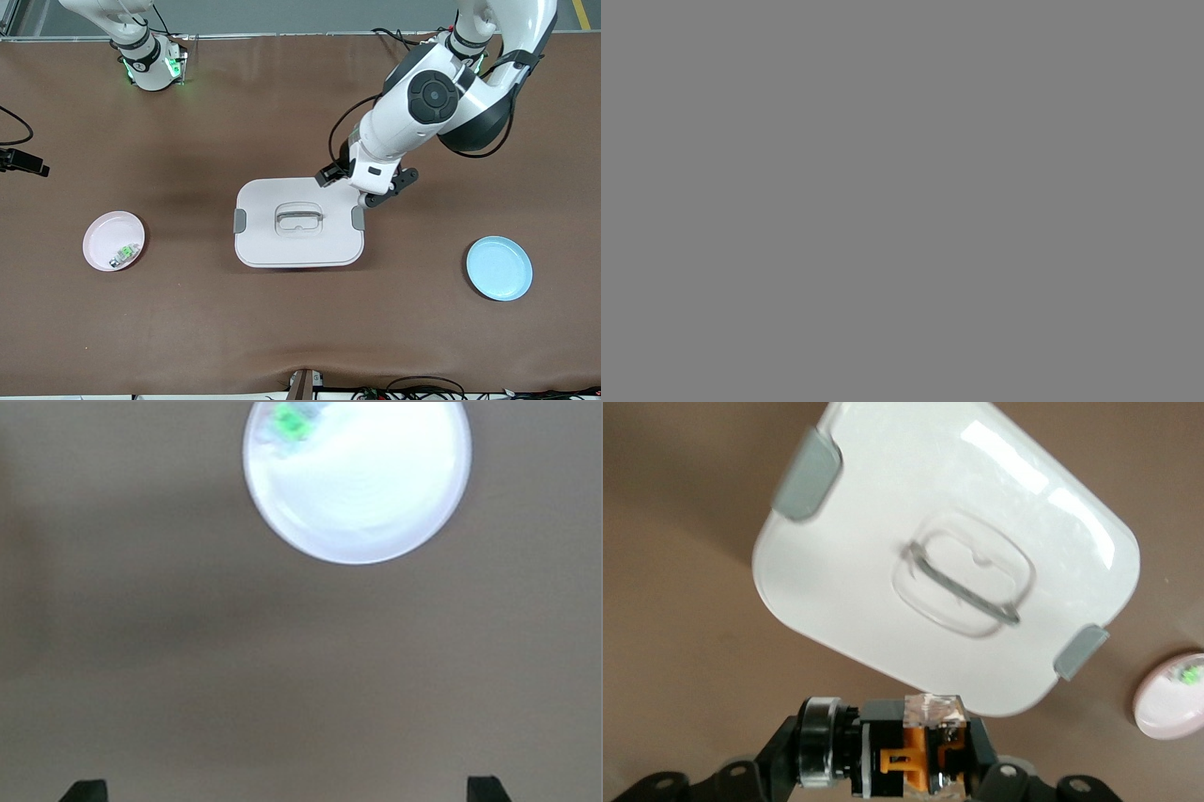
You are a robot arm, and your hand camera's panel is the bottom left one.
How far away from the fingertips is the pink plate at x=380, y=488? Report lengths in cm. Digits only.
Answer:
38.5
